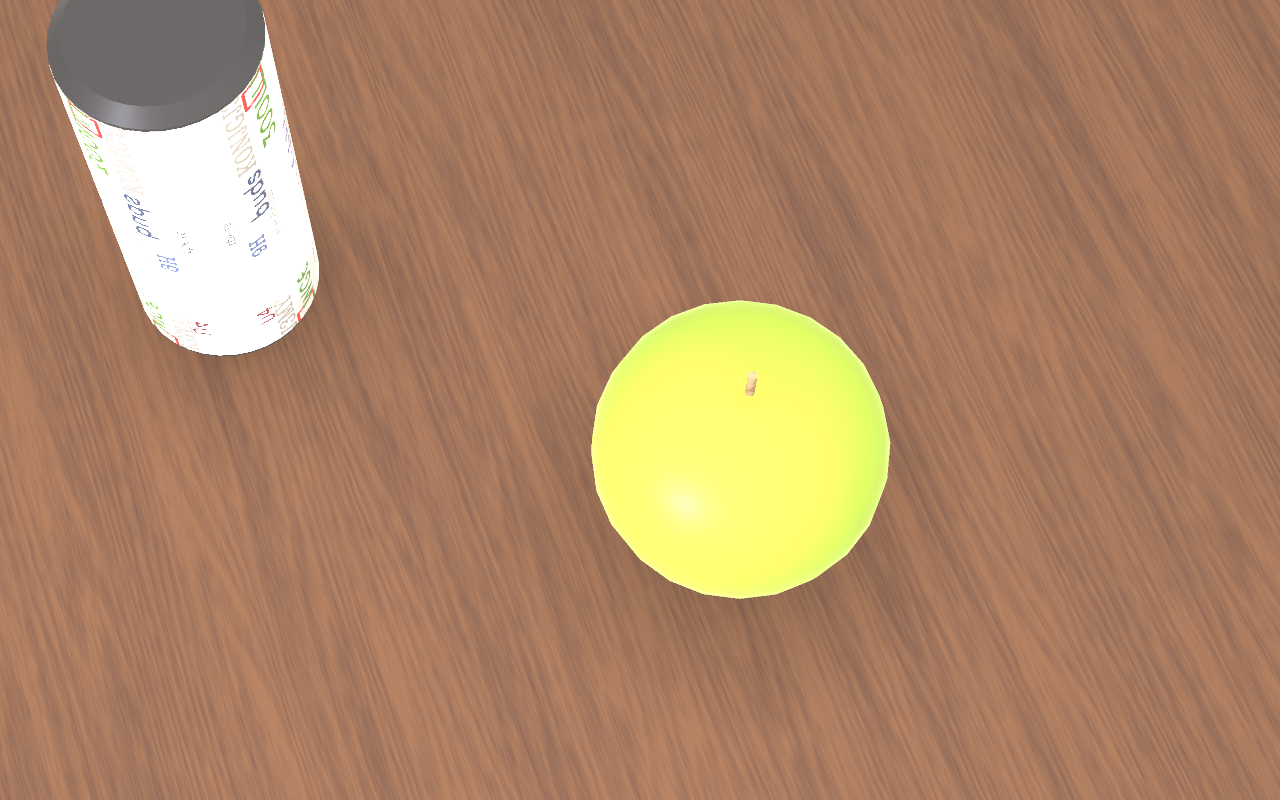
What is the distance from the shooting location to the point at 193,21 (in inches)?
21.27

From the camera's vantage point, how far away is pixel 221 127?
54.2 centimetres

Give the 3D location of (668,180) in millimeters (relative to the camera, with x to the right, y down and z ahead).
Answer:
(9, -67, 680)

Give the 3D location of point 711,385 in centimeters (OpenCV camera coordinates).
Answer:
(1.8, -0.4, 57.1)

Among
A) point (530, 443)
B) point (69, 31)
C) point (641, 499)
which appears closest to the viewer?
point (69, 31)

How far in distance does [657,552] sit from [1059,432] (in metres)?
0.138

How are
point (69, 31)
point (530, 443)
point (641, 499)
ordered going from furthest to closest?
point (530, 443), point (641, 499), point (69, 31)

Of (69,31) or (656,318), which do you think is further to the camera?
(656,318)

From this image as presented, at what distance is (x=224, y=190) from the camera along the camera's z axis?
566mm

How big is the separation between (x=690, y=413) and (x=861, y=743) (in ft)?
0.360

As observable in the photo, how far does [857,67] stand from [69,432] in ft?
0.870

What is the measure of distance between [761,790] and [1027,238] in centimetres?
19.1

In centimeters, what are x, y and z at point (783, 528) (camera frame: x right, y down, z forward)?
(3.7, 3.3, 56.9)

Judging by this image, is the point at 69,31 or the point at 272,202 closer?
the point at 69,31

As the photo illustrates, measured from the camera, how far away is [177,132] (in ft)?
1.755

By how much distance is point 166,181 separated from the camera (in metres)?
0.554

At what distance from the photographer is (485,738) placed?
60.6 cm

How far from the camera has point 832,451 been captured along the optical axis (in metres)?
0.570

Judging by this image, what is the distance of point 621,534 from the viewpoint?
595 mm

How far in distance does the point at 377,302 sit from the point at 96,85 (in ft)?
0.477

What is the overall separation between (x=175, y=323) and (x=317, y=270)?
0.046 metres

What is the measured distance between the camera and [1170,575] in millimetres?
631

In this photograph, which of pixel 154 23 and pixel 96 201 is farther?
pixel 96 201
